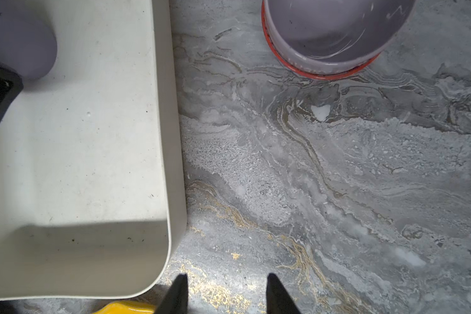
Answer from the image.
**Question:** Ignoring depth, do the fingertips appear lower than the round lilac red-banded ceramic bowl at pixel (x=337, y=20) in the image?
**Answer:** yes

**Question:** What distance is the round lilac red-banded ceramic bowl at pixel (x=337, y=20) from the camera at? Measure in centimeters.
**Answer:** 21.8

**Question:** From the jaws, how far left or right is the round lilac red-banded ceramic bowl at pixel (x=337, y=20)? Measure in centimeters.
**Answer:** right 11.8

